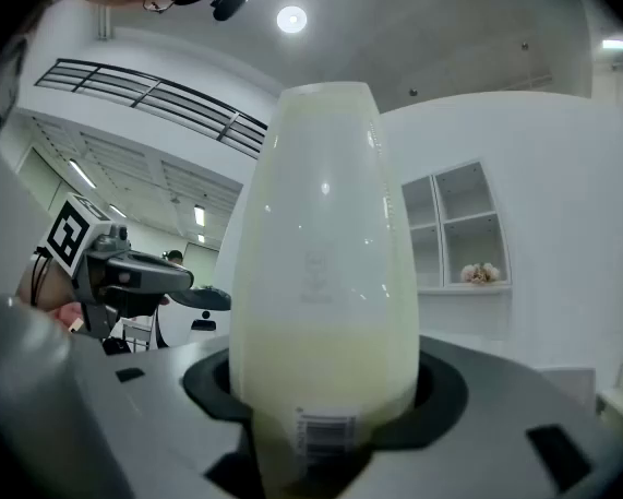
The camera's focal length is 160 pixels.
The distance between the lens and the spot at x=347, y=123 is 8.1 centimetres.
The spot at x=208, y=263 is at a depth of 439.2 centimetres.
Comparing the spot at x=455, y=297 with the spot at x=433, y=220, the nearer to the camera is the spot at x=455, y=297.
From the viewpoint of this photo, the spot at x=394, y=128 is 132.3 centimetres away.
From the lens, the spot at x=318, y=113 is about 8.6 centimetres away.
